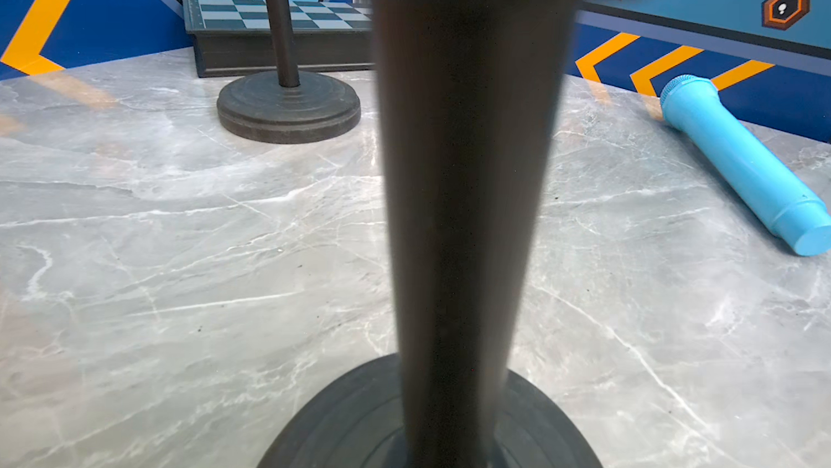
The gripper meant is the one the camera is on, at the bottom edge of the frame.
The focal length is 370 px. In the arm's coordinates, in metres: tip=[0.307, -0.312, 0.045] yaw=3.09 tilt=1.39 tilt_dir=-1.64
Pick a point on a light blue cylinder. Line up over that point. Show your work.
Light blue cylinder: pixel (781, 200)
Where the gripper would land: (448, 451)
Offset right in the picture ≈ 0.229 m
Offset up in the picture ≈ 0.171 m
Picture right, in the arm's axes = (cos(yaw), sin(yaw)) = (cos(3.09), sin(3.09)) = (-0.999, 0.052)
Picture up, in the arm's axes = (-sin(yaw), cos(yaw)) = (-0.052, -0.999)
Move = offset right × picture right + offset up × picture up = 0.229 × (-0.999, 0.052) + 0.171 × (-0.052, -0.999) = (-0.238, -0.159) m
New position = tip + move = (0.307, -0.312) + (-0.238, -0.159) = (0.069, -0.471) m
Distance to move = √((-0.238)² + (-0.159)²) = 0.286 m
Already lined up (within 0.02 m)? 0.286 ≥ 0.02, so no
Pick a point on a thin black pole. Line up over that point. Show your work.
Thin black pole: pixel (290, 77)
Where the gripper would land: (448, 451)
Offset right in the picture ≈ -0.128 m
Offset up in the picture ≈ 0.274 m
Picture right, in the arm's axes = (cos(yaw), sin(yaw)) = (cos(3.09), sin(3.09)) = (-0.999, 0.052)
Picture up, in the arm's axes = (-sin(yaw), cos(yaw)) = (-0.052, -0.999)
Move = offset right × picture right + offset up × picture up = -0.128 × (-0.999, 0.052) + 0.274 × (-0.052, -0.999) = (0.114, -0.280) m
New position = tip + move = (0.307, -0.312) + (0.114, -0.280) = (0.421, -0.592) m
Distance to move = √(0.114² + (-0.280)²) = 0.302 m
Already lined up (within 0.02 m)? 0.302 ≥ 0.02, so no
